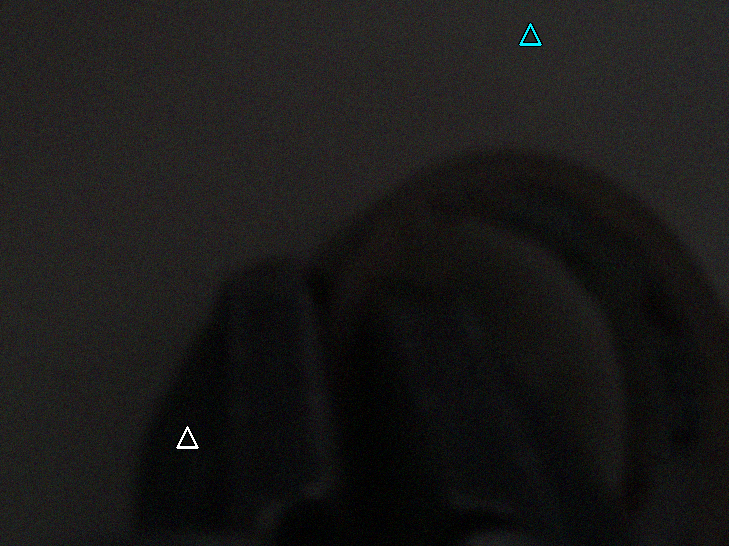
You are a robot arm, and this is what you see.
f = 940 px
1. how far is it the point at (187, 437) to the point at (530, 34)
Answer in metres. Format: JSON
{"estimate_m": 0.074}
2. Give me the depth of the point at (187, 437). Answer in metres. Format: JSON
{"estimate_m": 0.082}
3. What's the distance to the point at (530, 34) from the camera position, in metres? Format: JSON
{"estimate_m": 0.127}
